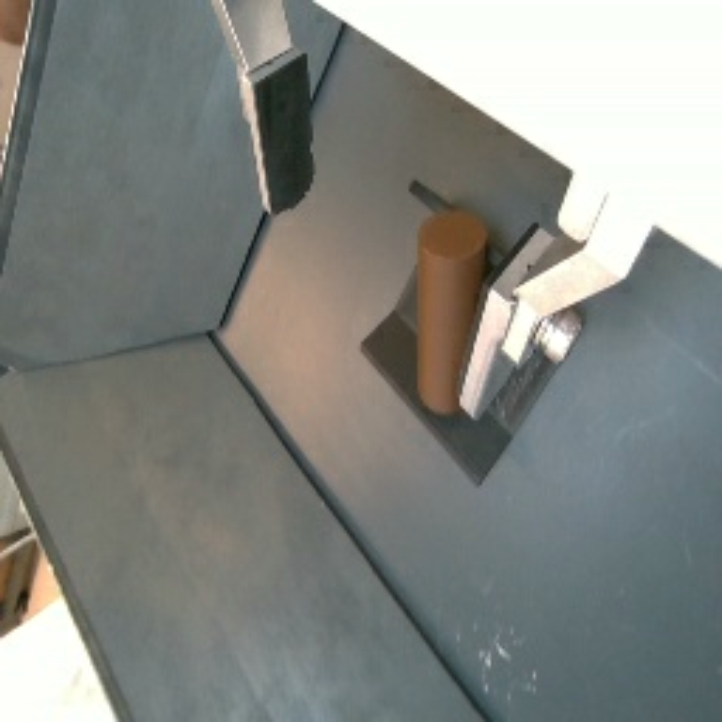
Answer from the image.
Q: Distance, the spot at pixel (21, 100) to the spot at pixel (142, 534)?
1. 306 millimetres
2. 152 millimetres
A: 1
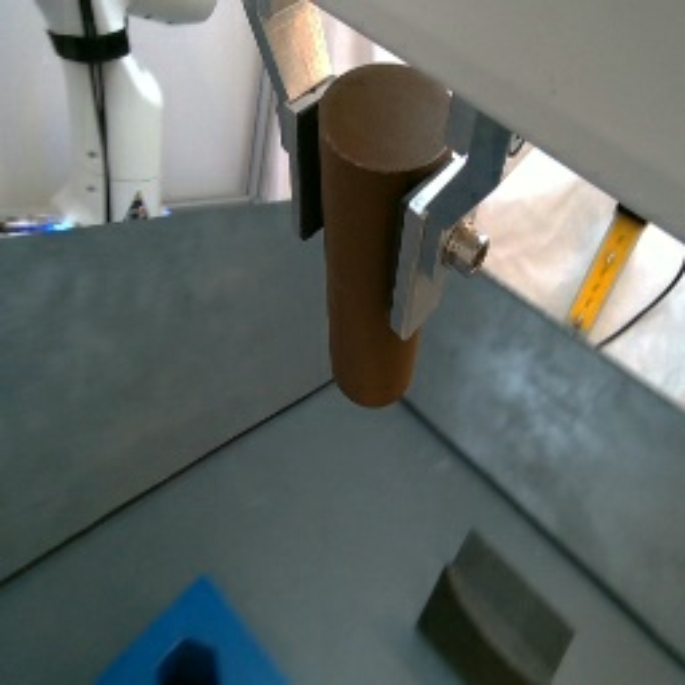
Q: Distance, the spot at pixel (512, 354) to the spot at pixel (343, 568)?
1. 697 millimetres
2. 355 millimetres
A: 2
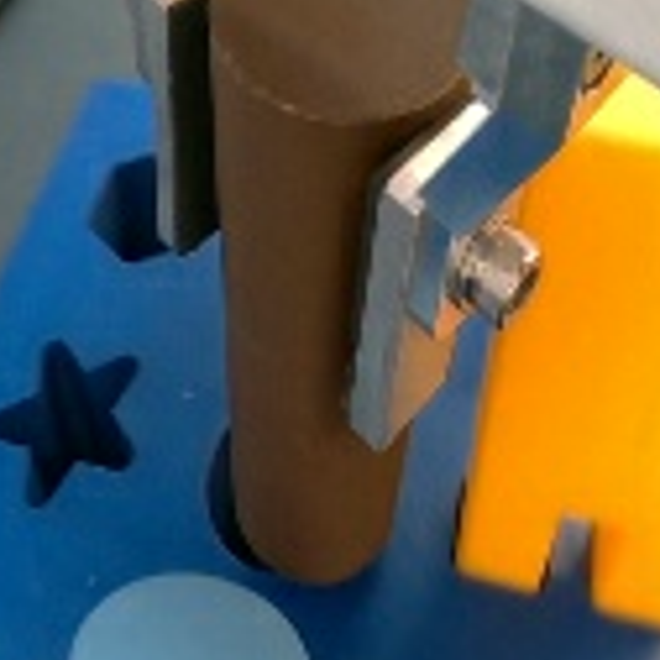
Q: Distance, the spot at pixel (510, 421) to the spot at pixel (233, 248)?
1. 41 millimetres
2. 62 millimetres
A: 2
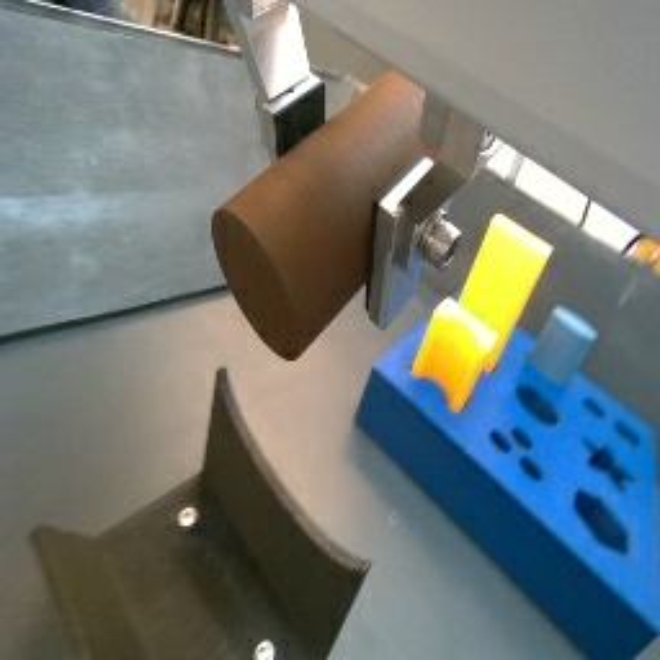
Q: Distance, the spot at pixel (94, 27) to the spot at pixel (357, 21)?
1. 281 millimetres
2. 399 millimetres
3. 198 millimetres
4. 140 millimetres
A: 2
